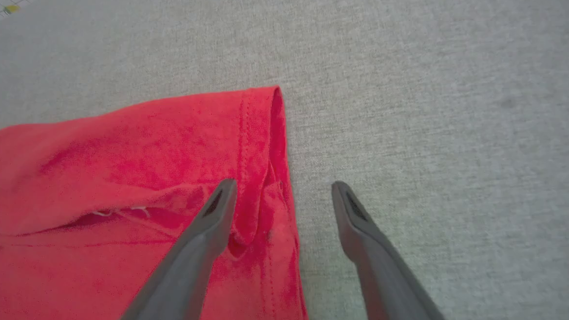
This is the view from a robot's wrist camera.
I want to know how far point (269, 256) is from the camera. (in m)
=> 0.109m from the camera.
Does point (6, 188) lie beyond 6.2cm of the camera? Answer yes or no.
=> yes
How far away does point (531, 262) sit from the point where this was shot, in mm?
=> I'd say 97mm.
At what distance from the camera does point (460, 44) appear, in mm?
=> That's 127mm.
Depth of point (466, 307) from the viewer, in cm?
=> Around 9.8cm.
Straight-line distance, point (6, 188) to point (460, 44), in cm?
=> The distance is about 29.1cm.
